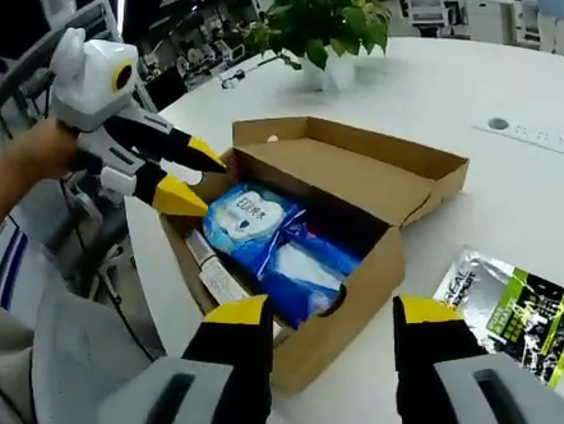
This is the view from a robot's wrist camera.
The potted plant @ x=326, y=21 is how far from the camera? 499 mm
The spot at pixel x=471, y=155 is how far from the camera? 314 mm
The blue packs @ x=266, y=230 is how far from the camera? 317 mm
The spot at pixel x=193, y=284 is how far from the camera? 251 mm
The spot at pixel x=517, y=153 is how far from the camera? 273 mm
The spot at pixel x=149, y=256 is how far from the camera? 454 mm
